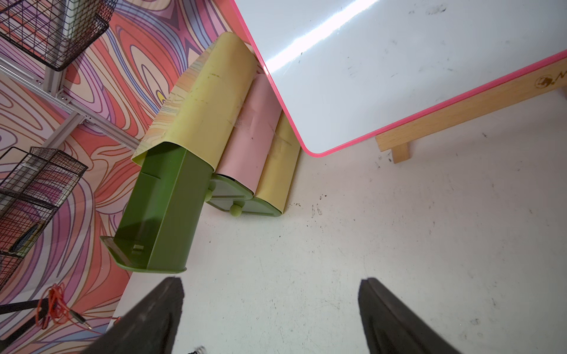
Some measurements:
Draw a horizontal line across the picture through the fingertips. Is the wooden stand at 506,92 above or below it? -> Above.
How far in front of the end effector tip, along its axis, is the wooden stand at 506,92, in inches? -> 5.7 in.
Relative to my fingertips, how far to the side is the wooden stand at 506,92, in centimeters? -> 22.4 cm to the right.
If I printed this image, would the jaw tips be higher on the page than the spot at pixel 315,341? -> Yes.
